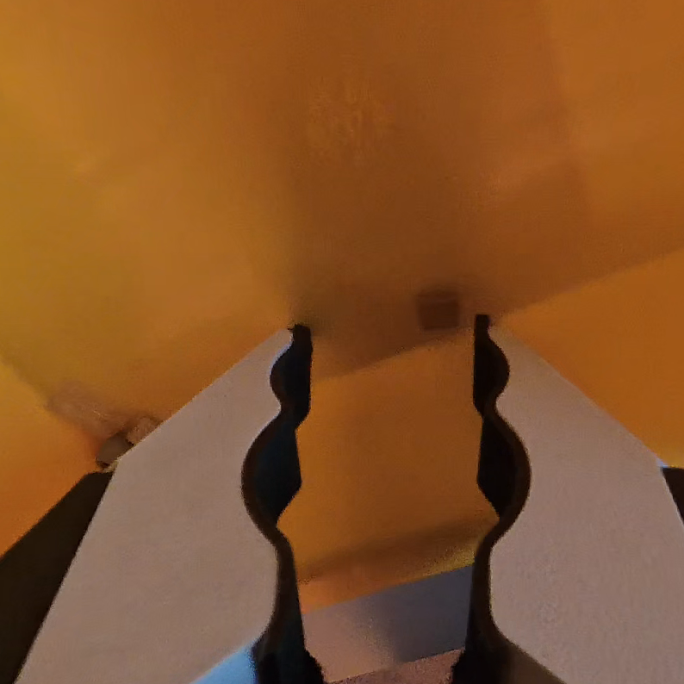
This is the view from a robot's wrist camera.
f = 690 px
Which is nearer to the camera, would you say: pixel [7, 669] or pixel [399, 250]? Pixel [7, 669].
Camera-to-pixel [648, 593] range (metres)? 0.072 metres.
Kindly provide the distance between pixel [674, 536] and pixel [84, 202]. In metres, please. 0.114 metres.
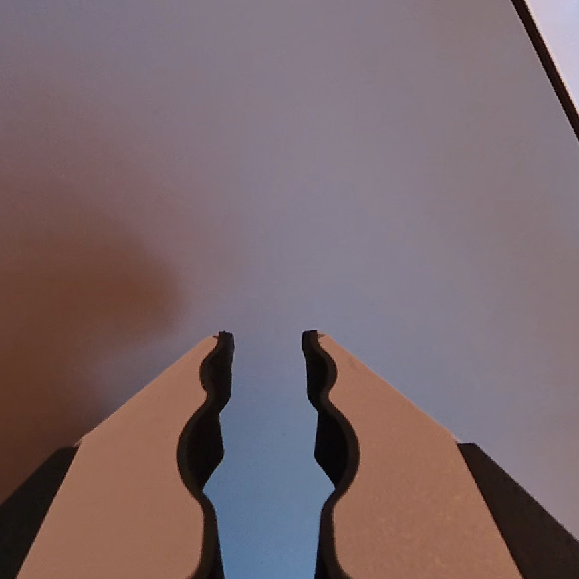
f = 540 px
Which is nearer to the camera, would you say: pixel [524, 349] or pixel [134, 341]? Pixel [134, 341].
Camera-to-pixel [102, 120] range (metres)? 0.170 metres.
Kindly provide the distance between pixel [102, 120] and pixel [524, 349]. In metres, please. 0.203 metres.
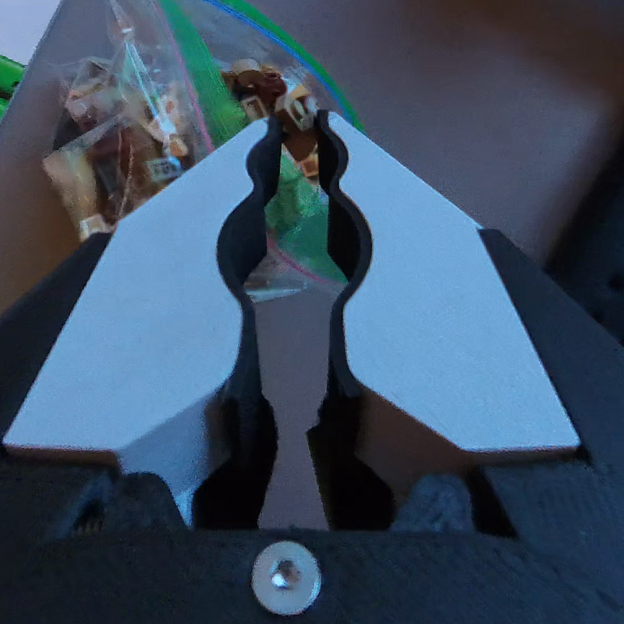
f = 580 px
Which is nearer to the camera, would you say: pixel [71, 356] or pixel [256, 612]? Pixel [256, 612].
Camera-to-pixel [579, 265] range (metres)? 0.299 metres.
Kindly provide the distance between pixel [563, 506] and pixel [560, 265]. In metres, please. 0.267 metres.
